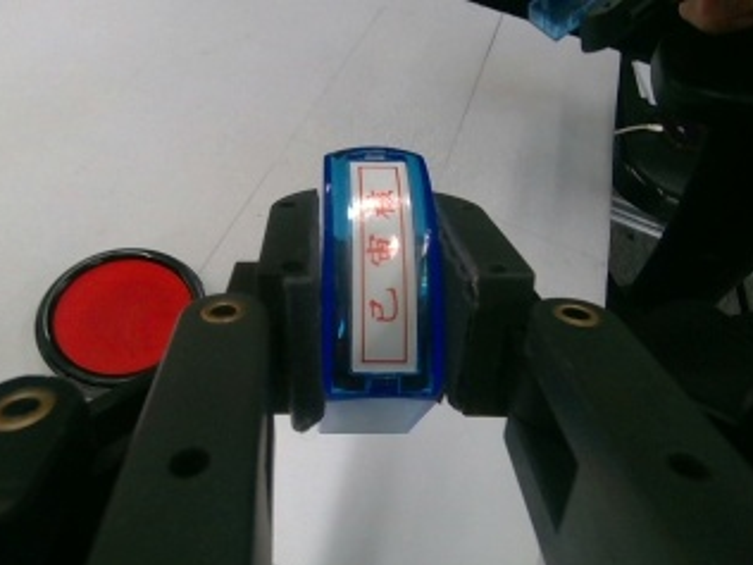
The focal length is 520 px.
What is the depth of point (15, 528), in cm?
4.7
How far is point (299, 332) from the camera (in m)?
0.085
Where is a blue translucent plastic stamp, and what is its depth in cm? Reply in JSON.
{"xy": [382, 306], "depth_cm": 9.3}
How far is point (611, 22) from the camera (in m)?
0.241
